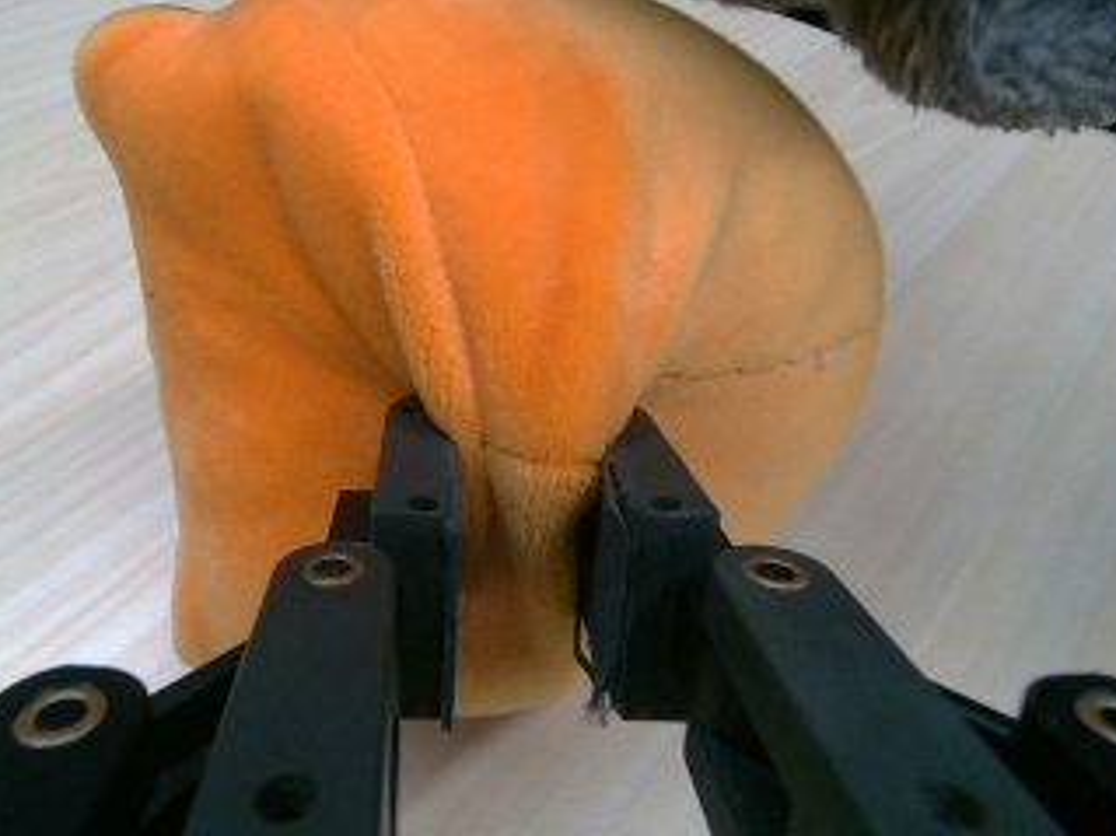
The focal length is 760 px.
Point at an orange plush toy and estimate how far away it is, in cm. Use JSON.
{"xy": [495, 204], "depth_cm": 8.9}
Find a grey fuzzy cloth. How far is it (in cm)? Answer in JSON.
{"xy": [1023, 61], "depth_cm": 11.1}
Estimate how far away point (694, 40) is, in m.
0.10
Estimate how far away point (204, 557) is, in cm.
12.7
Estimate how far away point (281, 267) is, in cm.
9.6
